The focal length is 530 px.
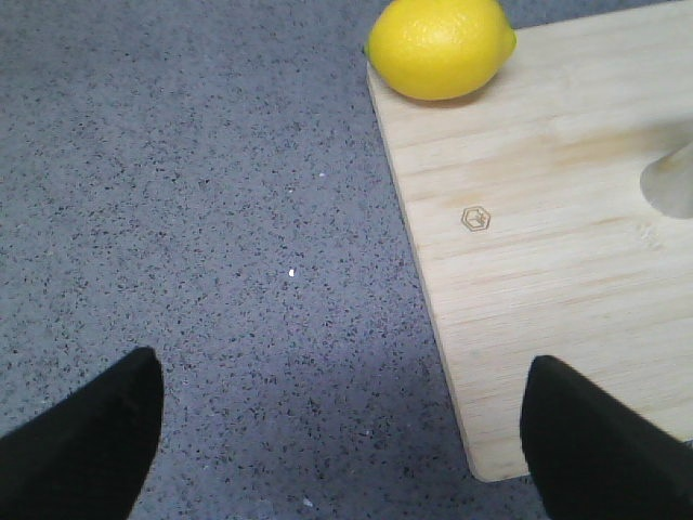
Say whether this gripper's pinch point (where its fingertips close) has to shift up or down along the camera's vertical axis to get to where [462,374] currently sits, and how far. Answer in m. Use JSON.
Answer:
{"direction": "down", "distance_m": 0.039}

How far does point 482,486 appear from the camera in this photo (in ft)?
0.903

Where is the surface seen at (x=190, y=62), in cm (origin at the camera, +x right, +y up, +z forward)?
(-11.9, 13.4, 40.8)

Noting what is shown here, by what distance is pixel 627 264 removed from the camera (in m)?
0.307

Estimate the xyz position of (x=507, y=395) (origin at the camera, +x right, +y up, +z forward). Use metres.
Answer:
(0.083, -0.082, 0.278)

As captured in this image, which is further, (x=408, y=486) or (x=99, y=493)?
(x=408, y=486)

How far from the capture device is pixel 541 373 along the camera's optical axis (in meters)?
0.107

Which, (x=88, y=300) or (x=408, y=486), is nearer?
(x=408, y=486)

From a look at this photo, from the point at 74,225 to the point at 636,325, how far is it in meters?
0.344

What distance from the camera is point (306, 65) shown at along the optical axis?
40.3cm

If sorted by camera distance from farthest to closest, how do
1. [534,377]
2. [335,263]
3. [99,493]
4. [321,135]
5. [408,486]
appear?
1. [321,135]
2. [335,263]
3. [408,486]
4. [534,377]
5. [99,493]

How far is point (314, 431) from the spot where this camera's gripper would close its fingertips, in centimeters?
18.9

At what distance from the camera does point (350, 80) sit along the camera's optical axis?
39.5 centimetres

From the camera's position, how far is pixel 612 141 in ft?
1.126

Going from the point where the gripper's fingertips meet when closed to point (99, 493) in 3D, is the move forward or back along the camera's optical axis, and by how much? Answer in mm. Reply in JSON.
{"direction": "back", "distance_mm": 29}

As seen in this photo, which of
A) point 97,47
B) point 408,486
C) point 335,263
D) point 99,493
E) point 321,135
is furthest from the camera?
point 97,47

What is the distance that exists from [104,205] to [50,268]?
0.051m

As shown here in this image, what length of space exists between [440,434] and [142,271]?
203mm

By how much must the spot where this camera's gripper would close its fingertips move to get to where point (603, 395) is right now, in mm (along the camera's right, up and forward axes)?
(45, 5, -22)

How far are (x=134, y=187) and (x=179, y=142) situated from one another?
0.146ft

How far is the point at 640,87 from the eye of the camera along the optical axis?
0.361 m

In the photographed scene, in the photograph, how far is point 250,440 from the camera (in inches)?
11.41

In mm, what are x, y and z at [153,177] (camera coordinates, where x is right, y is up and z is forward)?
(-132, 42, 365)

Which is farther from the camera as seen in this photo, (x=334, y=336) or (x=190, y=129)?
(x=190, y=129)

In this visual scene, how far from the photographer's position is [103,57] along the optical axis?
41.3 centimetres

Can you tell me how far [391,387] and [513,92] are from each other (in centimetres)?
21.1

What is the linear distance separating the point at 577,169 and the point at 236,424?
0.253 metres
